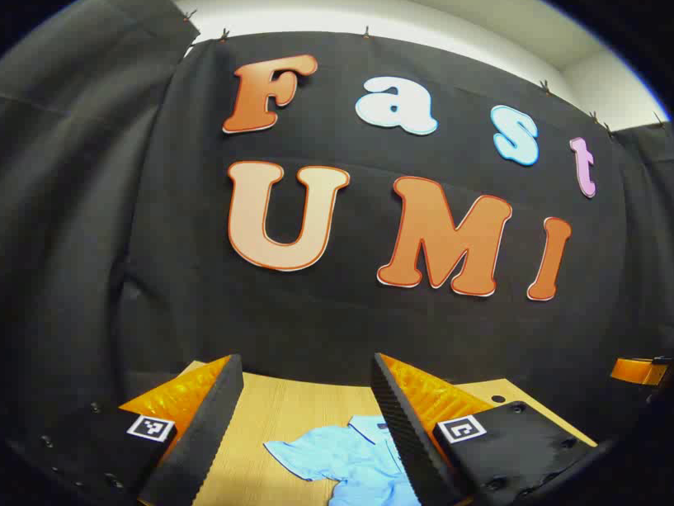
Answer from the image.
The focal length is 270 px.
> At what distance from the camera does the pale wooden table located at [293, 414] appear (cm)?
roughly 52.8 centimetres
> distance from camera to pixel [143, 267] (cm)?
roughly 59.3 centimetres
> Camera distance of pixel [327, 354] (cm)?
roughly 71.0 centimetres
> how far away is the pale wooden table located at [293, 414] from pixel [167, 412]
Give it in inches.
roughly 23.3 inches
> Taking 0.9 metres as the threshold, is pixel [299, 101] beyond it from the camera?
no
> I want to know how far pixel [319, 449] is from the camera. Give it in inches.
roughly 16.3 inches
